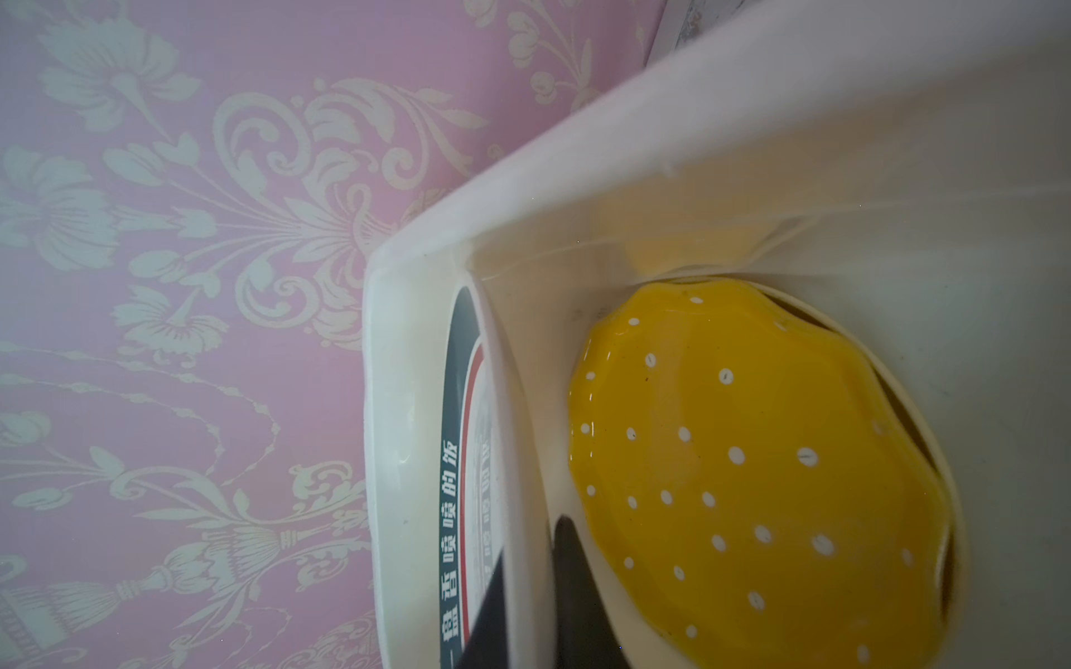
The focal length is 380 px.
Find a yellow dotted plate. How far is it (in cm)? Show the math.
Position in the image: (753, 463)
Endpoints: (571, 473), (941, 473)
Apparent span = 941 - 571 = 370 px
Physical span ≈ 19.1 cm
Depth = focal length × physical span / apparent span = 380 × 19.1 / 370 = 19.6 cm
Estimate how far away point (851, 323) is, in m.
0.17
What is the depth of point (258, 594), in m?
0.36
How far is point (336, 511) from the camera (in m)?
0.36
